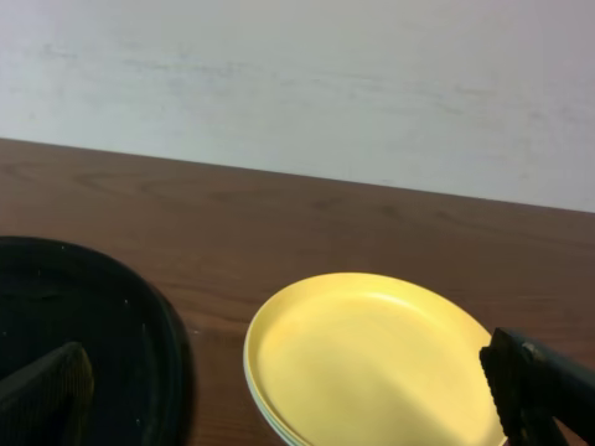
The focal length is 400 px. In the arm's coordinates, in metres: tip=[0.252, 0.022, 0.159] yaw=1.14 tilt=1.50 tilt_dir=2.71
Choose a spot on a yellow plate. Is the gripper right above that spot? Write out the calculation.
Yellow plate: pixel (363, 372)
Where the gripper would land: below the image
Offset right in the image ~ 0.077 m
Offset up in the image ~ 0.142 m
Image right, in the arm's axes = (cos(yaw), sin(yaw)) = (cos(1.14), sin(1.14)) = (0.418, 0.909)
Image up, in the arm's axes = (-sin(yaw), cos(yaw)) = (-0.909, 0.418)
Move = offset right * image right + offset up * image up = 0.077 * (0.418, 0.909) + 0.142 * (-0.909, 0.418) = (-0.097, 0.129) m
Goal = tip + move = (0.252, 0.022) + (-0.097, 0.129) = (0.155, 0.151) m
Distance to move = sqrt((-0.097)**2 + 0.129**2) = 0.161 m
Lined up (within 0.02 m)? 0.161 >= 0.02, so no
